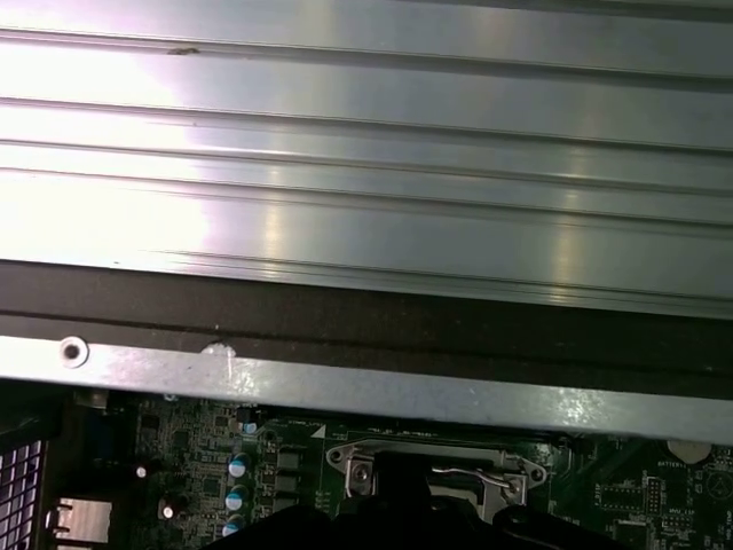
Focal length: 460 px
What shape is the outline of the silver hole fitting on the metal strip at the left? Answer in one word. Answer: Round
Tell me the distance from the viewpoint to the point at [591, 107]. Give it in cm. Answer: 23.3 cm
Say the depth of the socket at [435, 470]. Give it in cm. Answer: 20.9 cm
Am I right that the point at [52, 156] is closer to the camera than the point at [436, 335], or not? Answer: no
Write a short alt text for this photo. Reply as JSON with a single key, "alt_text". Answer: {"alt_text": "Close view of a ridged metal surface above a green circuit board with a metal-framed socket, with dark gripper parts at the bottom edge."}
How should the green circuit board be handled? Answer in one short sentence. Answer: Hold it by its edges and avoid touching the components or the socket contacts.
